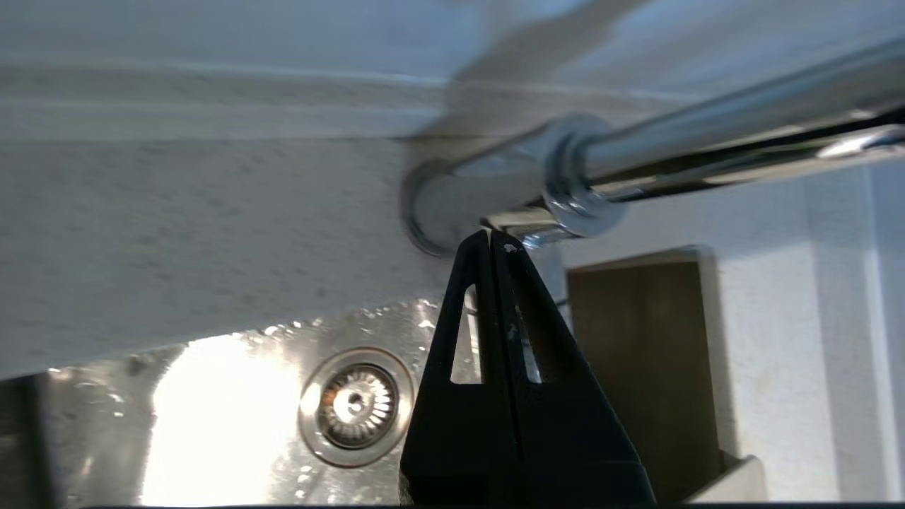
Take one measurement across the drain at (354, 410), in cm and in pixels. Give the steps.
True span ≈ 11.9 cm
Endpoints: (340, 466), (370, 348)
Span in the image = √((370 − 340)² + (466 − 348)²) = 122 px
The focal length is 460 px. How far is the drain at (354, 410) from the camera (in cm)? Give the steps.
Depth = focal length × true span ÷ span in the image = 460 × 11.9 ÷ 122 = 44.9 cm
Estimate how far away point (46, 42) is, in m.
0.17
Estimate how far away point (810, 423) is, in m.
0.45
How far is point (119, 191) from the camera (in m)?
0.20
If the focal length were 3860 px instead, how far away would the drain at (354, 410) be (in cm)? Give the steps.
Depth = focal length × true span ÷ span in the image = 3860 × 11.9 ÷ 122 = 376.5 cm
